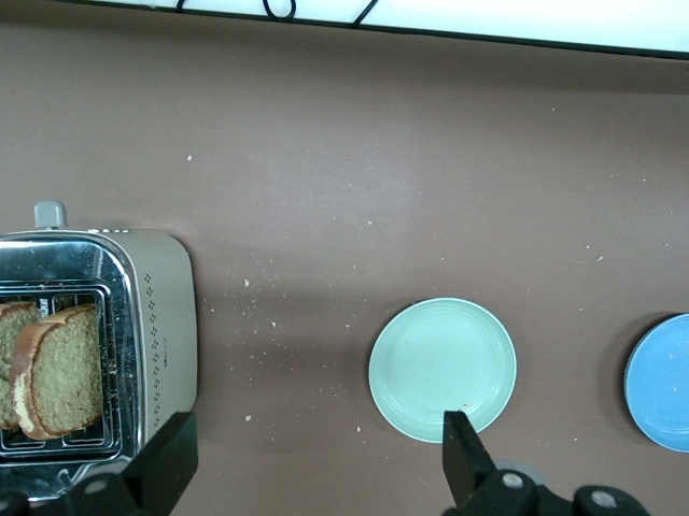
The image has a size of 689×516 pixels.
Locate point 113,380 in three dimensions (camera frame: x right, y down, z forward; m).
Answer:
(-0.214, 0.107, 0.377)

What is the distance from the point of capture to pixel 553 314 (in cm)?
57.6

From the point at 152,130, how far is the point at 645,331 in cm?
72.4

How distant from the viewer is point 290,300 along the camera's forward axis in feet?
1.83

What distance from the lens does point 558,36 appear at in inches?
20.65

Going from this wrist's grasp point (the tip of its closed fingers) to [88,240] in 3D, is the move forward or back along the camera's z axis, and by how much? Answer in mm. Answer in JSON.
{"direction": "forward", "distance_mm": 199}

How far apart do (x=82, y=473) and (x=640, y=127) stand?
0.77 meters

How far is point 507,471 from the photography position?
10.9cm

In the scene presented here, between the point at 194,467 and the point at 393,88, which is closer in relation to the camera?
the point at 194,467

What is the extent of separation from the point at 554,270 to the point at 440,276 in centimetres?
15.9

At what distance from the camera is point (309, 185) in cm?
54.7

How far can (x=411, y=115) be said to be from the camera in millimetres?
547

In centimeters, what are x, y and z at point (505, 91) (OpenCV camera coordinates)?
(20.9, -22.7, 55.0)

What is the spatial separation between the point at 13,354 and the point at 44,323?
0.107 ft

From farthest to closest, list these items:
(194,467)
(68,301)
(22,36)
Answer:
(22,36)
(68,301)
(194,467)

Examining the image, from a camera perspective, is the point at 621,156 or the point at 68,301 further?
the point at 621,156

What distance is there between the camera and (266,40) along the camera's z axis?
1.741 feet

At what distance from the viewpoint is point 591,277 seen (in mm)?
574

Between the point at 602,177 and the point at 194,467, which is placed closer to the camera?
the point at 194,467

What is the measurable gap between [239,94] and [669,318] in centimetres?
66.4

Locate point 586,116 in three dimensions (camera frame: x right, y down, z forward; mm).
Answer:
(321, -197, 557)

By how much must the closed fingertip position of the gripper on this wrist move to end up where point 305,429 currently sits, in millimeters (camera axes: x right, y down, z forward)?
(-48, 168, 407)

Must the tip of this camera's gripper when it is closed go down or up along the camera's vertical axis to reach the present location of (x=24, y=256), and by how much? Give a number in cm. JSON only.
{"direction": "up", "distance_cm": 6.8}

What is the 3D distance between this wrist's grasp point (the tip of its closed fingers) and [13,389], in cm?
29.6

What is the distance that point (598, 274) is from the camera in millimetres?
574

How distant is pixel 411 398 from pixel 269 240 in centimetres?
28.8

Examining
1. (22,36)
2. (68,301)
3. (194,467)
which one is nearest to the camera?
(194,467)
